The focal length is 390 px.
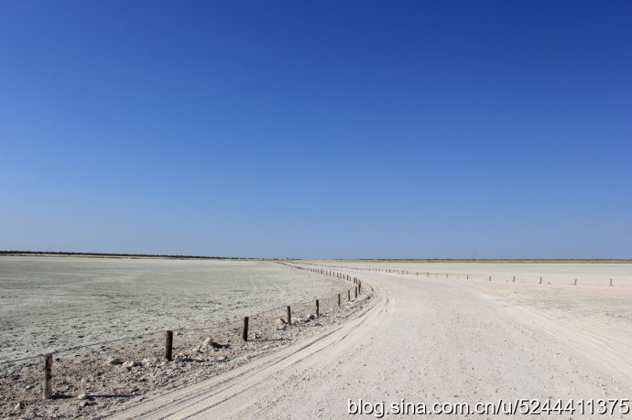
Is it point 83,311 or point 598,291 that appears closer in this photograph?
point 83,311

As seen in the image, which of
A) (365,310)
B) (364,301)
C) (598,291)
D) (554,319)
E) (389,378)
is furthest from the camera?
(598,291)

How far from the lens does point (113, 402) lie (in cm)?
908

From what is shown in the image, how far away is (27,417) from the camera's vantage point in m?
8.34

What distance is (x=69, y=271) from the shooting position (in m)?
64.8

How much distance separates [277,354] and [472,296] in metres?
25.3

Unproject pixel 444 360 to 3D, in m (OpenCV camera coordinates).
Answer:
(4.00, 4.67, 12.26)

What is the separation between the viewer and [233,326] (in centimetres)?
2008

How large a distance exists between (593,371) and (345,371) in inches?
272

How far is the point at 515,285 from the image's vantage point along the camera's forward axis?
4641cm

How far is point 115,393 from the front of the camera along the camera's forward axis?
9.72m

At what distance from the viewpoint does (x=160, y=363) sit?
40.5 ft

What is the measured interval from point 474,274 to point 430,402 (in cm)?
7762

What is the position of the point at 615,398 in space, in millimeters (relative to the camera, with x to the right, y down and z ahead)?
(6792, 4272, 8922)

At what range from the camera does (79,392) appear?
32.4 feet

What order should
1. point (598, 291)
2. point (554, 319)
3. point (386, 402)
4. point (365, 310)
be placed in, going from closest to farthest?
point (386, 402) < point (554, 319) < point (365, 310) < point (598, 291)

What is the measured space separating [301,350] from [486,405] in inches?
272

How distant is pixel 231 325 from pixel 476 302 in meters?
18.3

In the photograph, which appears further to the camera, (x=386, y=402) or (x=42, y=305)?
(x=42, y=305)

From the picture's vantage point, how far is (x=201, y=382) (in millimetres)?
10258

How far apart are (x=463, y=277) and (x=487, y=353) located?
5610cm

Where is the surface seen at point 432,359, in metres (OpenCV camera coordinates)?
(3.66, 4.68, 12.35)

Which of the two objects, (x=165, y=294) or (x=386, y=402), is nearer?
(x=386, y=402)
